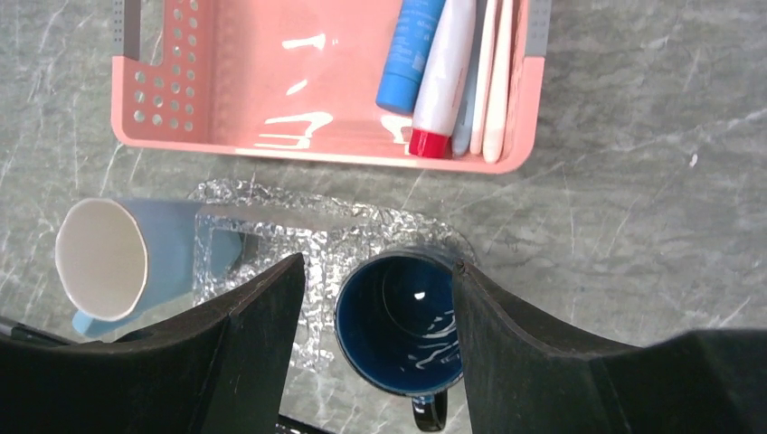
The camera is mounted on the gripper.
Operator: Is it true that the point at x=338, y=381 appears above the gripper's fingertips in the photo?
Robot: no
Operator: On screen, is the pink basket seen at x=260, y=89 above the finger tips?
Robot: yes
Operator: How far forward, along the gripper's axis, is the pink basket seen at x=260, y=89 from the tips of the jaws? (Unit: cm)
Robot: 22.6 centimeters
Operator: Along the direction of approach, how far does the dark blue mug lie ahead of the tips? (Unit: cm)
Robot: 5.7 centimeters
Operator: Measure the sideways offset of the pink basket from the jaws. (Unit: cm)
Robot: 11.1 centimeters left
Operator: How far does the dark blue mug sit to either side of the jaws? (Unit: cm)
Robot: 1.0 centimeters right
